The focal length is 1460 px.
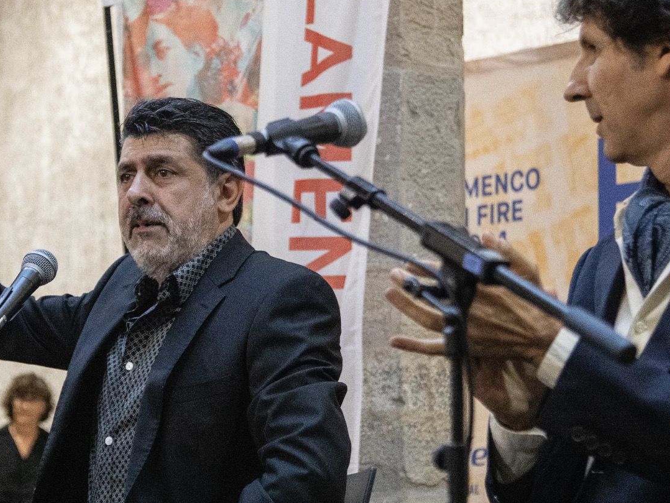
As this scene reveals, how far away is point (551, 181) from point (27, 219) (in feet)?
13.8

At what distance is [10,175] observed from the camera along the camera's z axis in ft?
28.9

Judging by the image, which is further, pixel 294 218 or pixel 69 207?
pixel 69 207

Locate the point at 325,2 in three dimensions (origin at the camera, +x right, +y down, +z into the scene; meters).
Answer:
(-0.02, -0.63, 3.74)

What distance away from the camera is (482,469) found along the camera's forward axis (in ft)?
17.8

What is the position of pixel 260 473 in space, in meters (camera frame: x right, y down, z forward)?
(-0.14, 0.41, 2.68)

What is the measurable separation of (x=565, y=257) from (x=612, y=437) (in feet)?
11.5

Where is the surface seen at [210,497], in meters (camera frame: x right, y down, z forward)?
(-0.22, 0.44, 2.61)

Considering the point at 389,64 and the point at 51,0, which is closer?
the point at 389,64

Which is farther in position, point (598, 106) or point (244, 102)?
point (244, 102)

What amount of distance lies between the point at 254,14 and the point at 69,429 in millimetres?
1498

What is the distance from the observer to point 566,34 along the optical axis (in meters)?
6.11

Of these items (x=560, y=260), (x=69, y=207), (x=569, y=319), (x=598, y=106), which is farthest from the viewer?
(x=69, y=207)

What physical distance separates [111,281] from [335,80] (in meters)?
0.98

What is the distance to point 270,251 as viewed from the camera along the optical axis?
3685 mm

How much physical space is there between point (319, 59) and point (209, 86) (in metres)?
0.33

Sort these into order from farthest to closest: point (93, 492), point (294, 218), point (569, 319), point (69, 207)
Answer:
1. point (69, 207)
2. point (294, 218)
3. point (93, 492)
4. point (569, 319)

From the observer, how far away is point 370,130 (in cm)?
362

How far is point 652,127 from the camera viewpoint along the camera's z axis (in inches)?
85.0

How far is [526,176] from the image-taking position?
5.44 m

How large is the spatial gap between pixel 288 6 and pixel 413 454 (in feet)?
3.91

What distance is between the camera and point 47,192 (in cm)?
854

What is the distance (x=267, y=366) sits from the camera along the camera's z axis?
8.55 feet
